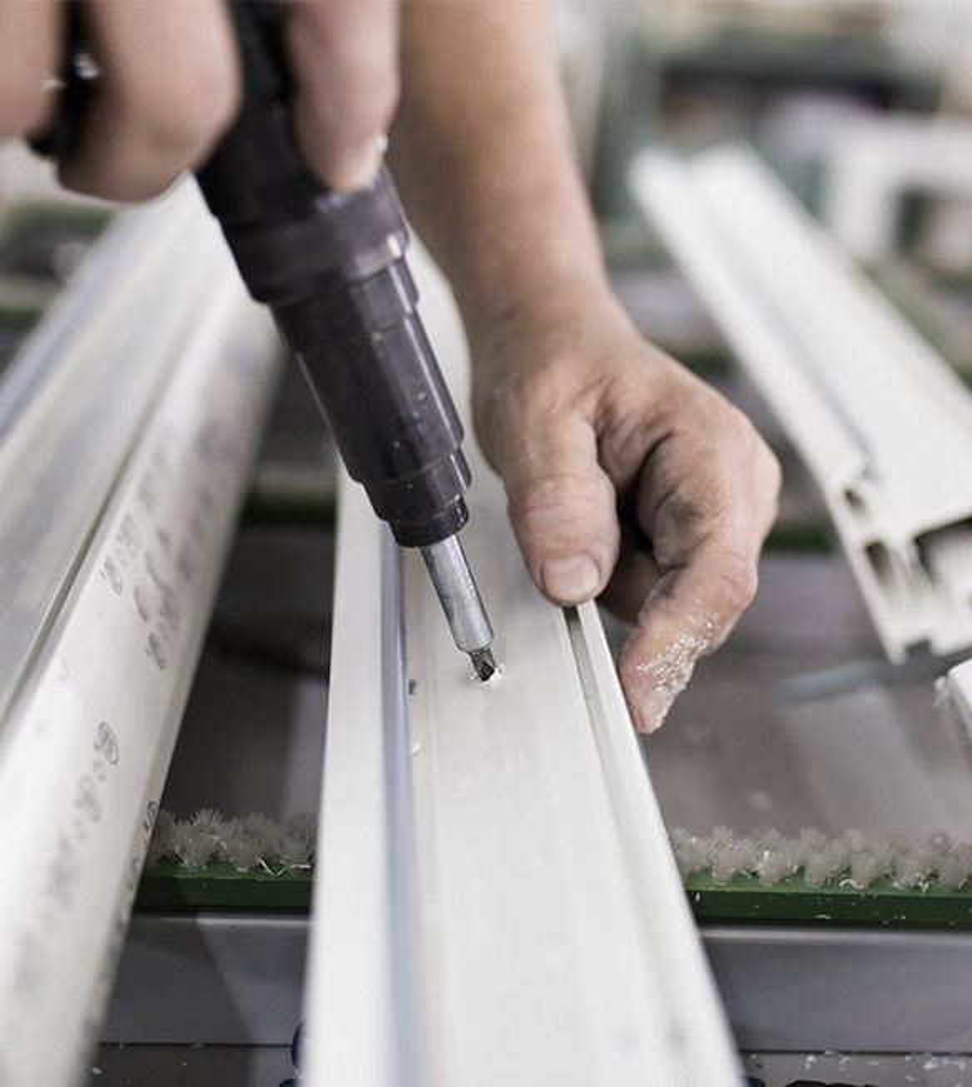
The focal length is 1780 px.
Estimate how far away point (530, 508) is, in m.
0.533
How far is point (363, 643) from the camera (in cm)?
51.3
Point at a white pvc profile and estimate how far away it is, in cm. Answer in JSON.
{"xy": [493, 838], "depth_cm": 44.1}
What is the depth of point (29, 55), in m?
0.389
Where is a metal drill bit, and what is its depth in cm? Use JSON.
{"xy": [461, 603], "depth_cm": 48.4}
